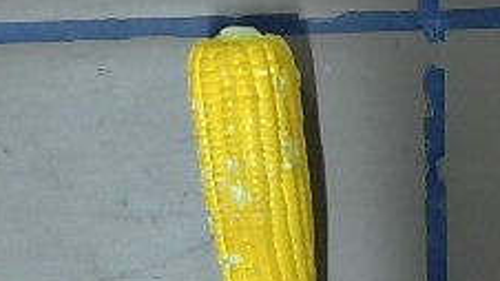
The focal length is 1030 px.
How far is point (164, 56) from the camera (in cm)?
49.7
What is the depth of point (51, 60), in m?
0.500
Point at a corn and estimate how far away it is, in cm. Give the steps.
Pixel: (244, 82)
Edge pixels: (214, 227), (313, 218)
Span in pixels = √((313 - 214)² + (227 - 218)²) = 99 px
True span ≈ 4.5 cm
Depth = focal length × true span / span in pixels = 1030 × 4.5 / 99 = 46.8 cm
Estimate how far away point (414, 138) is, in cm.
49.6
